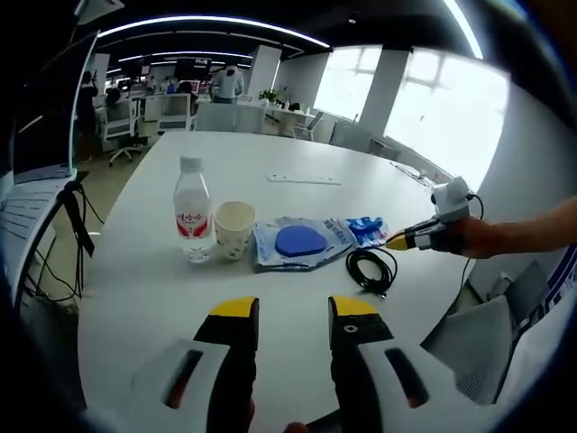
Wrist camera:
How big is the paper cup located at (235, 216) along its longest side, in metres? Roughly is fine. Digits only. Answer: 0.10
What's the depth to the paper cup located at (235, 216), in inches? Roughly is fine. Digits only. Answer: 12
